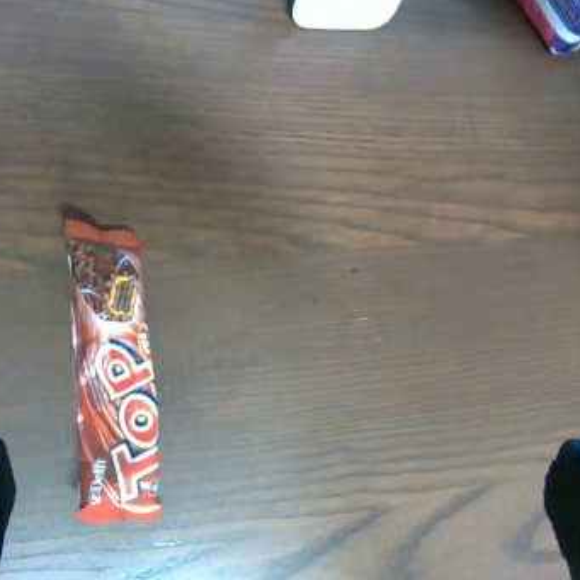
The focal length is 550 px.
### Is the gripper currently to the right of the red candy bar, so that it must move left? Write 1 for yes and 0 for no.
1

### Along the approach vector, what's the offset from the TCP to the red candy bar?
~19.3 cm

